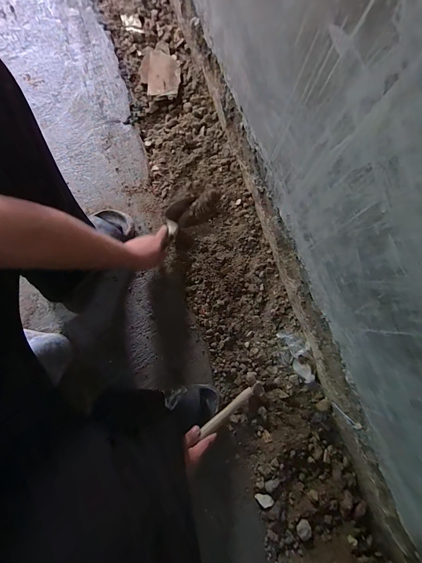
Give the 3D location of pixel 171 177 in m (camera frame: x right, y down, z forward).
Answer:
(-0.116, -0.306, 0.832)

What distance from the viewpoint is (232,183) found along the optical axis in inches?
32.71

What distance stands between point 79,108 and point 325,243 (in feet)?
2.701

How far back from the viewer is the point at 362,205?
1.315 ft

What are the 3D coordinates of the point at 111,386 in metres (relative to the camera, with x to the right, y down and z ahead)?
(-0.243, 0.257, 0.693)

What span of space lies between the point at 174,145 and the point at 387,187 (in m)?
0.657

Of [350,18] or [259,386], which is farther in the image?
[259,386]

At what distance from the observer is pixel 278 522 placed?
65.9cm

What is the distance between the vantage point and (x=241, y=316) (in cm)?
77.4

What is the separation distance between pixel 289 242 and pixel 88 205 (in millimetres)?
562

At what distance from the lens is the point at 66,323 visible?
0.737m

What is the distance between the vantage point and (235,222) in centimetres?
81.7

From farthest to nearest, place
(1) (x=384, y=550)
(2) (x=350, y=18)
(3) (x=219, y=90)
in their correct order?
(3) (x=219, y=90) → (1) (x=384, y=550) → (2) (x=350, y=18)

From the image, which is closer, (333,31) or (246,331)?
(333,31)

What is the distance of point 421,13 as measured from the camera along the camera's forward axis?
0.257 metres

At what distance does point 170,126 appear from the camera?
86.2 centimetres

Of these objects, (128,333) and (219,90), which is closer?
(128,333)

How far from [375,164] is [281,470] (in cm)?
68.9

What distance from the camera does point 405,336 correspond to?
39.9 cm

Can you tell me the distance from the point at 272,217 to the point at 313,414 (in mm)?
521

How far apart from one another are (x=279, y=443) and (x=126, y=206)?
29.30 inches

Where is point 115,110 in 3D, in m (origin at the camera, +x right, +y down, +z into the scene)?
(-0.289, -0.519, 0.859)

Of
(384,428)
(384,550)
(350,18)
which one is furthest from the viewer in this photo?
(384,550)
